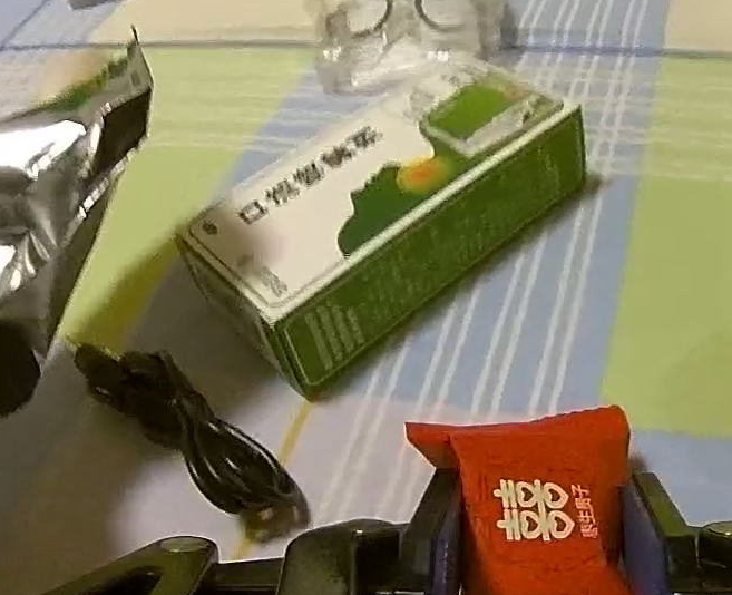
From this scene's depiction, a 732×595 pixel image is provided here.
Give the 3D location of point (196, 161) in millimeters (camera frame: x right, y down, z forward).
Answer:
(-62, -49, 297)

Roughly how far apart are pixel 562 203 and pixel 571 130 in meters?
0.02

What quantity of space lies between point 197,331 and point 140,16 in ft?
0.73

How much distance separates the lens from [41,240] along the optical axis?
0.17 metres

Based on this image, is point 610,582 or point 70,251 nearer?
point 610,582

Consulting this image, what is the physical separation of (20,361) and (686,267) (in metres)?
0.17

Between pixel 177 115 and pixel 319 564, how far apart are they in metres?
0.26

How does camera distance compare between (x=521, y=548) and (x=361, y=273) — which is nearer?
(x=521, y=548)

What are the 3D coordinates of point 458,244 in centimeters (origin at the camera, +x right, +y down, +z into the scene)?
(2.5, -1.4, 22.4)

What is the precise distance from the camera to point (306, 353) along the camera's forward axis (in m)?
0.21

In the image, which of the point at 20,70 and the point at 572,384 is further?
the point at 20,70

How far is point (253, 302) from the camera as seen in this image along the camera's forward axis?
20.6cm

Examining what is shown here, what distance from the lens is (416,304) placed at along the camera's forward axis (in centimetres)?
22.4

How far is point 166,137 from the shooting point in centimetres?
31.2

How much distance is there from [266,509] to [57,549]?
0.200 feet

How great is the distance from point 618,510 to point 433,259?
109mm

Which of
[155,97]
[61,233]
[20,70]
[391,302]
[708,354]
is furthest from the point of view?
[20,70]

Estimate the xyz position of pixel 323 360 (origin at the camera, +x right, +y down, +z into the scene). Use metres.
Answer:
(-0.011, 0.016, 0.214)

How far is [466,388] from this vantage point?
20.7 cm

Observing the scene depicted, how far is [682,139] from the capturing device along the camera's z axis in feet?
0.82

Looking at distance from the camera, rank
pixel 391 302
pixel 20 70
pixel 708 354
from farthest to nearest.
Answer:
pixel 20 70 > pixel 391 302 > pixel 708 354

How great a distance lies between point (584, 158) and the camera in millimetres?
239

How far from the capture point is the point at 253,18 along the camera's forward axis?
362 millimetres
